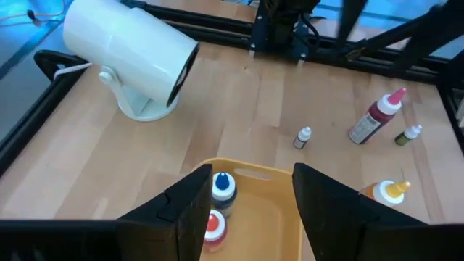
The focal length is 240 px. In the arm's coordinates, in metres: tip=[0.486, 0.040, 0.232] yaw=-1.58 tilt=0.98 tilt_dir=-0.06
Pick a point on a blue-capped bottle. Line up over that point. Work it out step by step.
Blue-capped bottle: pixel (225, 187)
Going straight down, the gripper lands at: (228, 254)
Offset right in the image: about -0.009 m
Offset up in the image: about 0.049 m
Image right, in the arm's axes = (cos(yaw), sin(yaw)) = (cos(-1.58), sin(-1.58)) = (-0.009, -1.000)
Image up, in the arm's axes = (-sin(yaw), cos(yaw)) = (1.000, -0.009)
Move = offset right * image right + offset up * image up = -0.009 * (-0.009, -1.000) + 0.049 * (1.000, -0.009) = (0.049, 0.009) m
Target = tip + move = (0.486, 0.040) + (0.049, 0.009) = (0.535, 0.049) m
Distance to move = sqrt(0.049^2 + 0.009^2) = 0.050 m
Already lined up (within 0.02 m)? 0.050 >= 0.02, so no
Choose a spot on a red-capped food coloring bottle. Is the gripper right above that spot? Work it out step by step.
Red-capped food coloring bottle: pixel (384, 109)
Going straight down, the gripper lands at: (228, 254)
Offset right in the image: about 0.215 m
Offset up in the image: about 0.173 m
Image right, in the arm's axes = (cos(yaw), sin(yaw)) = (cos(-1.58), sin(-1.58)) = (-0.009, -1.000)
Image up, in the arm's axes = (-sin(yaw), cos(yaw)) = (1.000, -0.009)
Move = offset right * image right + offset up * image up = 0.215 * (-0.009, -1.000) + 0.173 * (1.000, -0.009) = (0.171, -0.217) m
Target = tip + move = (0.486, 0.040) + (0.171, -0.217) = (0.657, -0.177) m
Distance to move = sqrt(0.171^2 + (-0.217)^2) = 0.276 m
Lined up (within 0.02 m)? 0.276 >= 0.02, so no
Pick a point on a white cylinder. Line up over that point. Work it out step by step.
White cylinder: pixel (114, 35)
Going straight down, the gripper lands at: (228, 254)
Offset right in the image: about -0.151 m
Offset up in the image: about 0.216 m
Image right, in the arm's axes = (cos(yaw), sin(yaw)) = (cos(-1.58), sin(-1.58)) = (-0.009, -1.000)
Image up, in the arm's axes = (-sin(yaw), cos(yaw)) = (1.000, -0.009)
Move = offset right * image right + offset up * image up = -0.151 * (-0.009, -1.000) + 0.216 * (1.000, -0.009) = (0.217, 0.149) m
Target = tip + move = (0.486, 0.040) + (0.217, 0.149) = (0.703, 0.189) m
Distance to move = sqrt(0.217^2 + 0.149^2) = 0.263 m
Already lined up (within 0.02 m)? 0.263 >= 0.02, so no
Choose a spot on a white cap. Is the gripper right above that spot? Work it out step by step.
White cap: pixel (413, 130)
Going straight down, the gripper lands at: (228, 254)
Offset right in the image: about 0.299 m
Offset up in the image: about 0.177 m
Image right, in the arm's axes = (cos(yaw), sin(yaw)) = (cos(-1.58), sin(-1.58)) = (-0.009, -1.000)
Image up, in the arm's axes = (-sin(yaw), cos(yaw)) = (1.000, -0.009)
Move = offset right * image right + offset up * image up = 0.299 * (-0.009, -1.000) + 0.177 * (1.000, -0.009) = (0.174, -0.301) m
Target = tip + move = (0.486, 0.040) + (0.174, -0.301) = (0.660, -0.261) m
Distance to move = sqrt(0.174^2 + (-0.301)^2) = 0.348 m
Lined up (within 0.02 m)? 0.348 >= 0.02, so no
